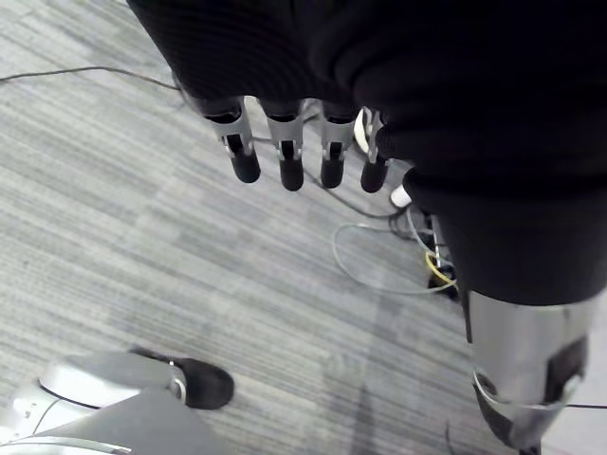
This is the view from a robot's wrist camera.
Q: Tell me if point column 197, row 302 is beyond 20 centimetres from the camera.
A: Yep
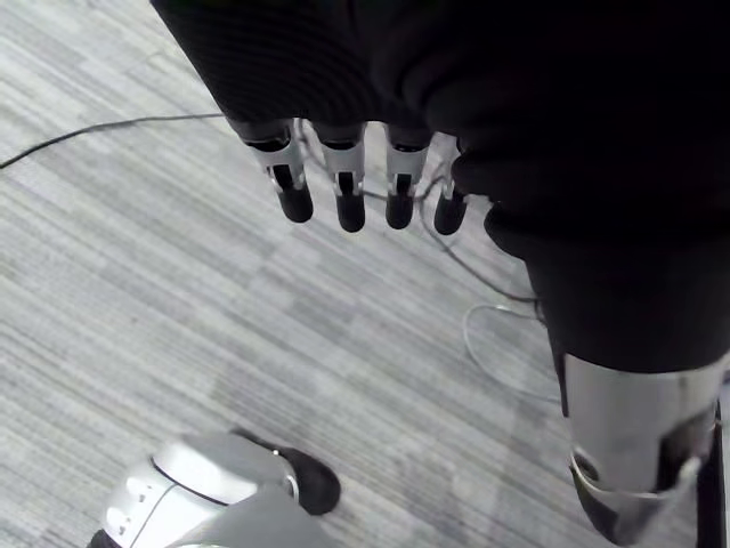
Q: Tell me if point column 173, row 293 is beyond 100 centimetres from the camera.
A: Nope
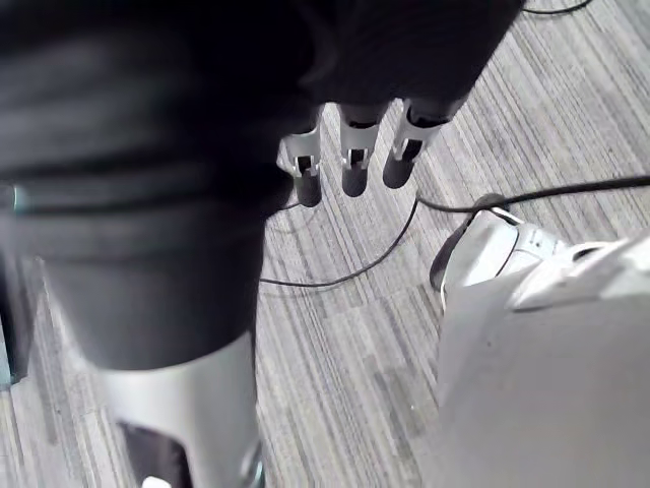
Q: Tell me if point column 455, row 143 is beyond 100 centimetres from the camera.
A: Nope
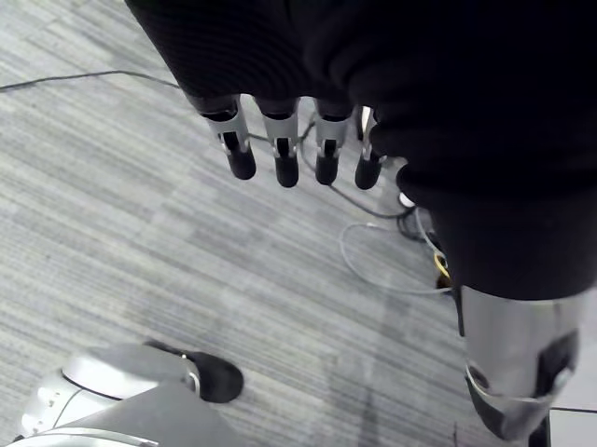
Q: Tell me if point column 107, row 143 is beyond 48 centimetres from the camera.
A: Yep
